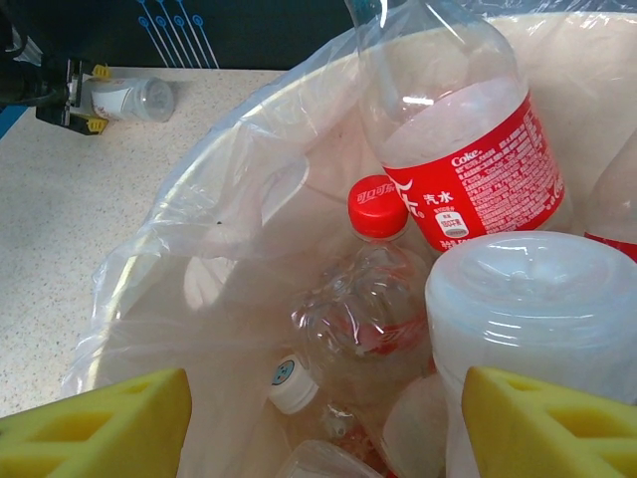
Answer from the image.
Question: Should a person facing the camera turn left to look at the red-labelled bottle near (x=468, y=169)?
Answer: yes

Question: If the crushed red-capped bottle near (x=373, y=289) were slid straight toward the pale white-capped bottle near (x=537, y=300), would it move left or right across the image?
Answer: right

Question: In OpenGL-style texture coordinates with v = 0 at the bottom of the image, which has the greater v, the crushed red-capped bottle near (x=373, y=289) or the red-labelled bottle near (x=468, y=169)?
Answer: the red-labelled bottle

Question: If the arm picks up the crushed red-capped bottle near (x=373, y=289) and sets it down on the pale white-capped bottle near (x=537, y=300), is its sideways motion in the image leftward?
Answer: no

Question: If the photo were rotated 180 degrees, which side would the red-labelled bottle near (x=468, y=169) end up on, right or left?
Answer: left

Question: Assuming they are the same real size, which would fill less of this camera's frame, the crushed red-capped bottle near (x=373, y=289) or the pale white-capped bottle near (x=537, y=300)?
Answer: the crushed red-capped bottle

